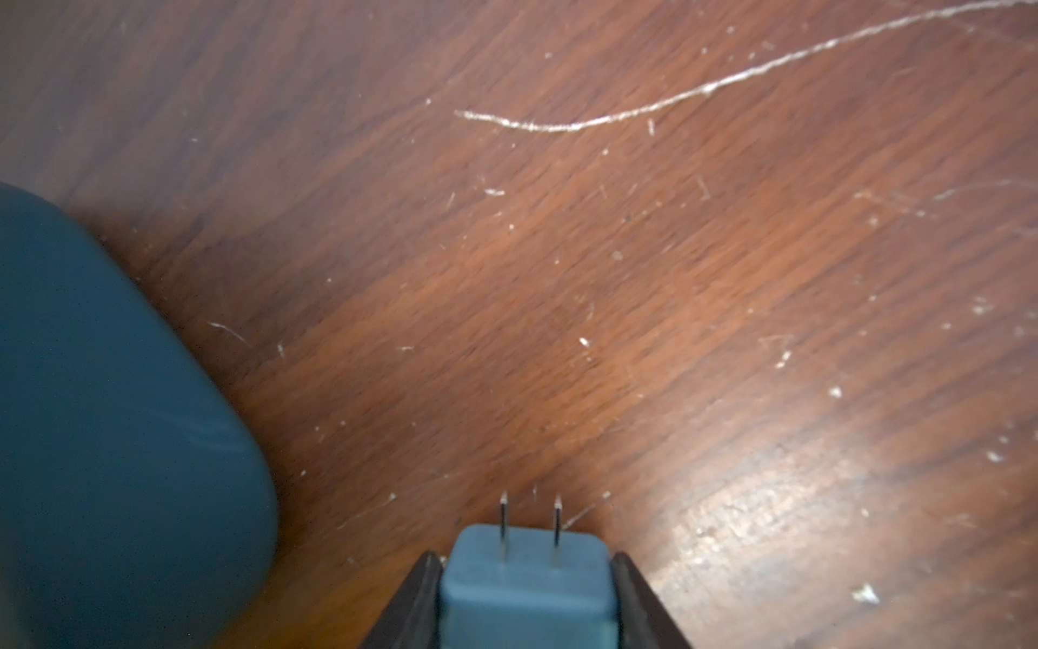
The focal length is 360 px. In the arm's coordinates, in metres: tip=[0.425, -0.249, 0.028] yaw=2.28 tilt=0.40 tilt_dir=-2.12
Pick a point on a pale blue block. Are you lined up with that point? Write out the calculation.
Pale blue block: at (538, 600)
Spot straight below the gripper: (519, 558)
Gap right in the picture ≈ 0.008 m
Gap up in the picture ≈ 0.008 m, ignoring height (the point only appears below the landing spot because of the viewpoint)
Picture right, in the arm's axes = (cos(yaw), sin(yaw)) = (cos(2.28), sin(2.28)) = (-0.651, 0.759)
Picture up, in the arm's axes = (-sin(yaw), cos(yaw)) = (-0.759, -0.651)
Move = gap right × picture right + gap up × picture up = 0.008 × (-0.651, 0.759) + 0.008 × (-0.759, -0.651) = (-0.011, 0.001) m
Goal = tip + move = (0.425, -0.249) + (-0.011, 0.001) = (0.414, -0.248) m
Length of the move = √((-0.011)² + 0.001²) = 0.011 m
Lined up (within 0.02 m)? 0.011 < 0.02, so yes
